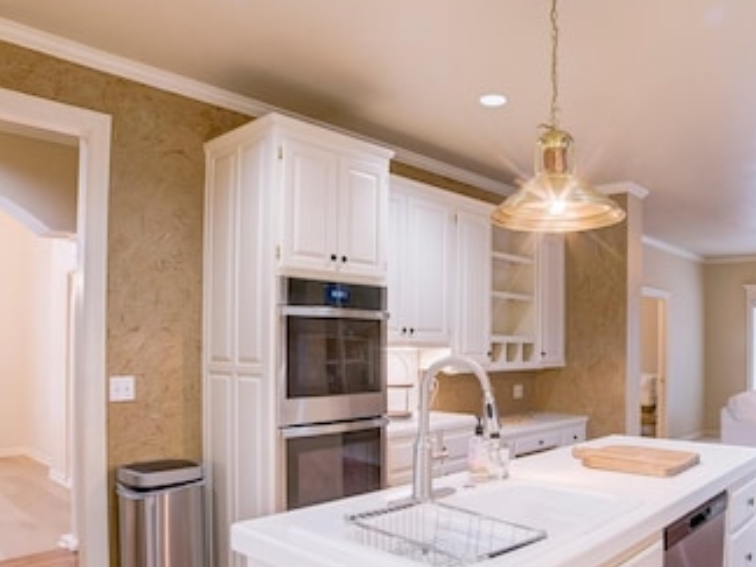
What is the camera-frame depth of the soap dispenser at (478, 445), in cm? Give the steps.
Edges: (475, 417), (480, 482)
Actual span parallel to the image plane ≈ 21.6 cm
Span in pixels = sqrt((480 - 475)^2 + (482 - 417)^2) = 65 px
Focal length ≈ 650 px
Distance = focal length * actual span / span in pixels = 650 * 21.6 / 65 = 216.0 cm
